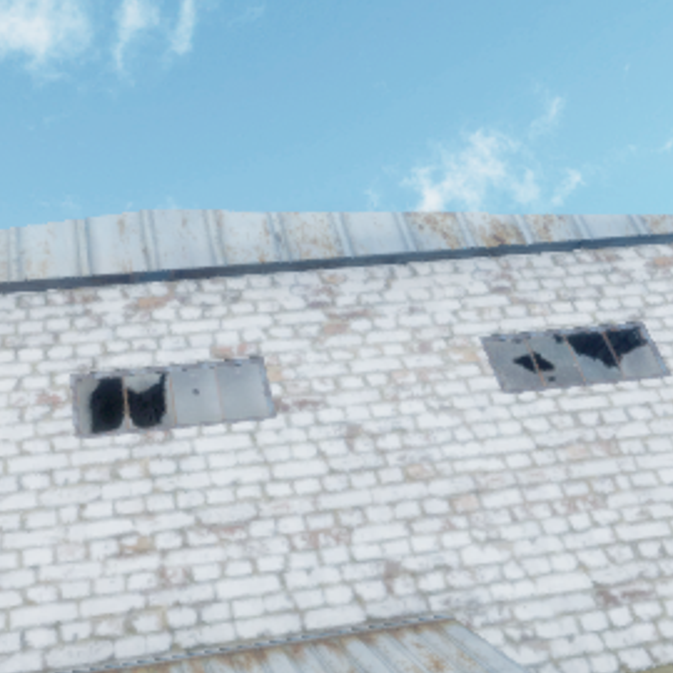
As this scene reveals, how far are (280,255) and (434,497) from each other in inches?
174

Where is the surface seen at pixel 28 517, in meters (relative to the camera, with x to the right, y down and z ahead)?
(-4.04, 2.36, 9.98)

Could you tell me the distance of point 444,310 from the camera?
13.3m

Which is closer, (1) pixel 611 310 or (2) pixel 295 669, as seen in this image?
(2) pixel 295 669

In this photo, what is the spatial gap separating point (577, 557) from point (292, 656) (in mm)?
4301

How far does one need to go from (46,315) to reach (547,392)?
305 inches

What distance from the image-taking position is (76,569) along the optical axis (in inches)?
385

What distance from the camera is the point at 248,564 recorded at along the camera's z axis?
10.3m

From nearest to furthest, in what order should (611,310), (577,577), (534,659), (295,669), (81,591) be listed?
(295,669)
(81,591)
(534,659)
(577,577)
(611,310)

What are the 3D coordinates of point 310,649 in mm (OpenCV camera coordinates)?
(-374, 3702, 9635)

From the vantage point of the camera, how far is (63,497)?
1023 cm

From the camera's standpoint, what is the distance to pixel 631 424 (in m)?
12.9

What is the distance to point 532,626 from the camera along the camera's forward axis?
10.8 m

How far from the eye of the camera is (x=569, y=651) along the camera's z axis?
1075 centimetres

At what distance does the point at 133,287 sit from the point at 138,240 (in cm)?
79

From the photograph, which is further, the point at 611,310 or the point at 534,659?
the point at 611,310

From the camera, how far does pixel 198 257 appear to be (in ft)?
40.9

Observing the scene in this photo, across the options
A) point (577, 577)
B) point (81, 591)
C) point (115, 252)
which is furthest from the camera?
point (115, 252)

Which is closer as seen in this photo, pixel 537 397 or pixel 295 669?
pixel 295 669

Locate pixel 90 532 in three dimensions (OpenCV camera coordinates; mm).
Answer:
(-3224, 2547, 10078)

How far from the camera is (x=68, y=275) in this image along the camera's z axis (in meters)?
11.8

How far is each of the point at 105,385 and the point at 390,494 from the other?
7239 mm

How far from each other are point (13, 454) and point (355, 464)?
474cm
